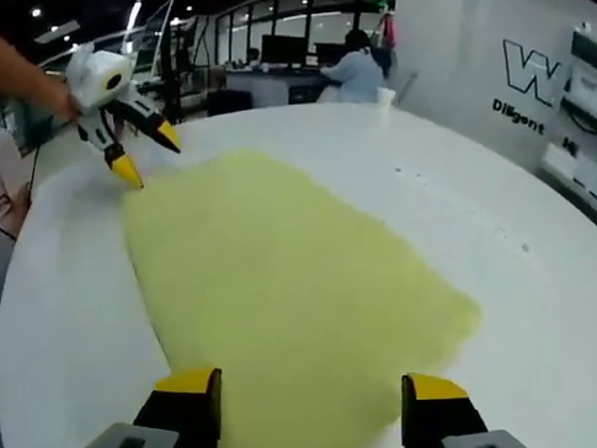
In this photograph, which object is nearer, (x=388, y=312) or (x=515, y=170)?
(x=388, y=312)

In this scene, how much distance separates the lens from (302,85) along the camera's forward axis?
78.19 inches

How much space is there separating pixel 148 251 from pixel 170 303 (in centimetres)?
7.0

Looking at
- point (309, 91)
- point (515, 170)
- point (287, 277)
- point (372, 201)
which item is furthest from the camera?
point (309, 91)

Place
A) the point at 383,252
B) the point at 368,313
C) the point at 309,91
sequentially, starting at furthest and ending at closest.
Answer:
the point at 309,91 > the point at 383,252 > the point at 368,313

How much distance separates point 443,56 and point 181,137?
7.801ft

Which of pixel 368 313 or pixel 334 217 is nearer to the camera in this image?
pixel 368 313

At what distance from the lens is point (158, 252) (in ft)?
0.696

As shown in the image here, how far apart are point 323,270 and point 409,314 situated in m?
0.074

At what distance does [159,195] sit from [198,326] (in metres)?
0.201

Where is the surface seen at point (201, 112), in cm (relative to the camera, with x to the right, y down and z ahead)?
(-149.8, -176.1, 359.0)

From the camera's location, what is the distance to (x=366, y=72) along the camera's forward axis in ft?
5.733

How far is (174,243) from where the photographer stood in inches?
8.72

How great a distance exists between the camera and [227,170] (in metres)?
0.334

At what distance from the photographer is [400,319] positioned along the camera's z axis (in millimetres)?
163

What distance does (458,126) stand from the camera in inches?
79.31

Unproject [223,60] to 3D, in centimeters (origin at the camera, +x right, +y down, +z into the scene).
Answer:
(-170.7, -376.8, 492.6)

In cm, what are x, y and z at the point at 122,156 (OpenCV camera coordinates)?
(-21.1, -8.7, 25.5)

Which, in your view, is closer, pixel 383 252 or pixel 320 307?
pixel 320 307

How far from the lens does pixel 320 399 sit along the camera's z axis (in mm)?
117

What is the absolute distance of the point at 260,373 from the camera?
0.431ft

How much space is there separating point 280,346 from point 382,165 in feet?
1.100

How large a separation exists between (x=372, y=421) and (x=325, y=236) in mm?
159
